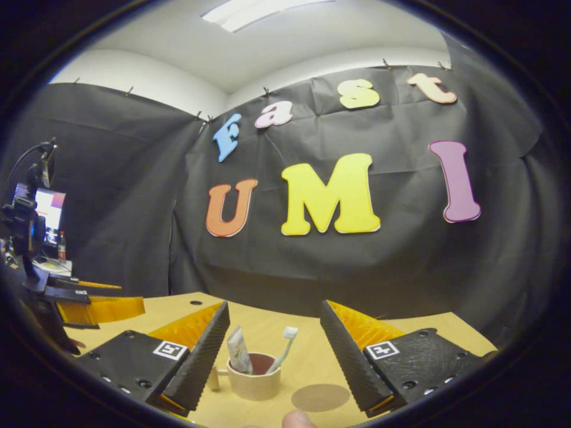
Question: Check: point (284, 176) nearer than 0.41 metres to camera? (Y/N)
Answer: N

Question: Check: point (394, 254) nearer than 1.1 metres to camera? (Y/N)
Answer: Y

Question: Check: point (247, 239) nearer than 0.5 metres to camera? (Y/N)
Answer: N

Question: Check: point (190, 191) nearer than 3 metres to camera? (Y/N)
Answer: Y

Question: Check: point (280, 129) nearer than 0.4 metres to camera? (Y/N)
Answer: N

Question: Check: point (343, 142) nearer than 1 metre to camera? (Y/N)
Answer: Y

